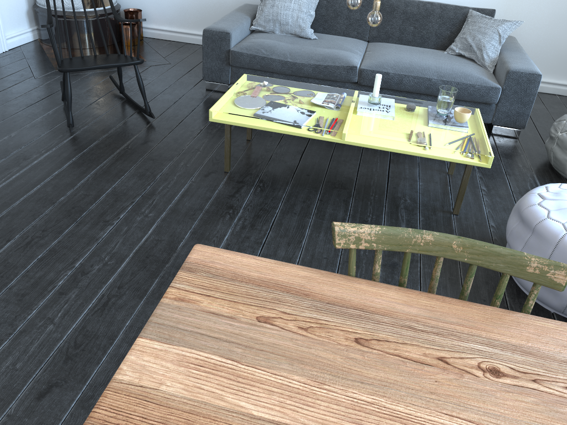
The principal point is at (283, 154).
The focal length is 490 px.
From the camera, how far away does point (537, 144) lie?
3360 mm

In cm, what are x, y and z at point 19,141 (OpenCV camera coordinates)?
(-156, -8, 288)

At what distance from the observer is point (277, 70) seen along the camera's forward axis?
3560mm

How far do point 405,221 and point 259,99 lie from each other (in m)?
9.91

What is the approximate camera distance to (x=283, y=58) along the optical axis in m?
3.53

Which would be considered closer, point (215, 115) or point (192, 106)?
point (215, 115)

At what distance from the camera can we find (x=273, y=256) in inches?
84.3

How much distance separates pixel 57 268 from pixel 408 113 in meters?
11.2

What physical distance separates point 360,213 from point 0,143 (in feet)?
6.92

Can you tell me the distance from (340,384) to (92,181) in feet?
6.85

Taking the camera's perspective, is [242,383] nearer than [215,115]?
Yes

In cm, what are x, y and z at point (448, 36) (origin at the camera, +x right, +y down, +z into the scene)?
(132, -94, 388)

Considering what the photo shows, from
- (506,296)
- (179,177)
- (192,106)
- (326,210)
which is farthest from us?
(192,106)

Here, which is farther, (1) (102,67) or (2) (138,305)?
(1) (102,67)

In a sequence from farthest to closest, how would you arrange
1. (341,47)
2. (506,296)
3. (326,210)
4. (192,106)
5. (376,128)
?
(376,128) > (341,47) > (192,106) > (326,210) > (506,296)

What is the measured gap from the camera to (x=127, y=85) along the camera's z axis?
378cm

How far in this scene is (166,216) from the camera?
7.69 ft

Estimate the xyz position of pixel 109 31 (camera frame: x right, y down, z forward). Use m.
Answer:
(-1.64, -1.15, 4.58)

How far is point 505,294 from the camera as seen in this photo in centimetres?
204

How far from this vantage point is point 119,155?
111 inches

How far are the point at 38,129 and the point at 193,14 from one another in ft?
7.24

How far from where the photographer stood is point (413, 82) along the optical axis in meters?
3.36

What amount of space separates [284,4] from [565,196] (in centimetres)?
254
